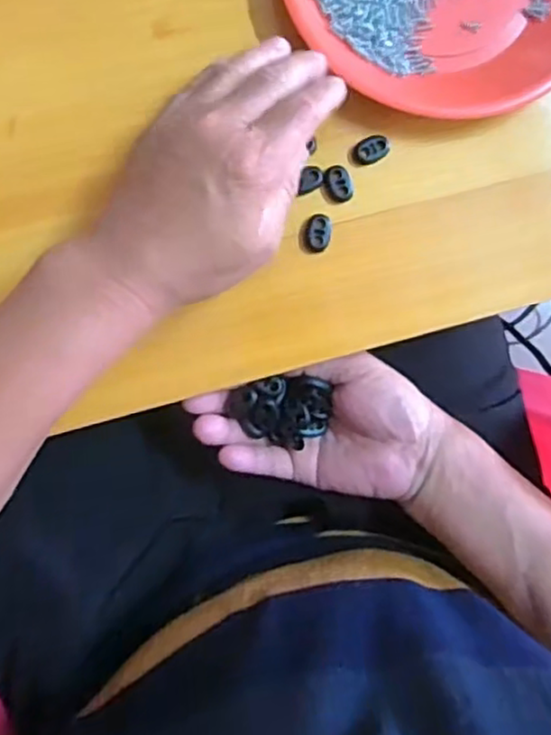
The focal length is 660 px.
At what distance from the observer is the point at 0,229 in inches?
14.82

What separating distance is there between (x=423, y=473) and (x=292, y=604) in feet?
0.342

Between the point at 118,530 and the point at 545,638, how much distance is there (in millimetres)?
255

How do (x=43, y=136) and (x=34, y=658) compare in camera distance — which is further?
(x=34, y=658)

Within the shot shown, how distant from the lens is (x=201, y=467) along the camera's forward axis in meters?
0.469

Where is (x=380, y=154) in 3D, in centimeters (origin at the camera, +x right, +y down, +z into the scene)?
(6.2, -12.6, 37.3)

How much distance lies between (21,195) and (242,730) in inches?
11.36

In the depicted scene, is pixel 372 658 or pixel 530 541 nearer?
pixel 372 658

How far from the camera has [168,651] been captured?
15.55 inches

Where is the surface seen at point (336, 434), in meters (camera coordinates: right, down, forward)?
(0.039, 0.038, 0.435)

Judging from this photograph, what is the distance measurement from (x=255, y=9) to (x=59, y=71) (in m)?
0.124

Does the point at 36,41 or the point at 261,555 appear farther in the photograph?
the point at 261,555

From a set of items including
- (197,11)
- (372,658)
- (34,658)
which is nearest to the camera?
(372,658)

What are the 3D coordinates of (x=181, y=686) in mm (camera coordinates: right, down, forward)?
(-45, 149, 355)

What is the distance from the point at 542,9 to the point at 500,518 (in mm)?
298

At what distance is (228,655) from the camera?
361mm

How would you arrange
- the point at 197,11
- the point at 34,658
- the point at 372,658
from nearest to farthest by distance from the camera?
the point at 372,658 → the point at 197,11 → the point at 34,658

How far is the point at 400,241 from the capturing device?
0.379 m

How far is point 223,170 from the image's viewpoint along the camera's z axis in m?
0.287

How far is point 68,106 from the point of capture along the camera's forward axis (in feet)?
1.219

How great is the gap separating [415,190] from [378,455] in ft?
0.517

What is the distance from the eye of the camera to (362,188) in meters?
0.376

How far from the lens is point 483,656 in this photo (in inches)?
13.30
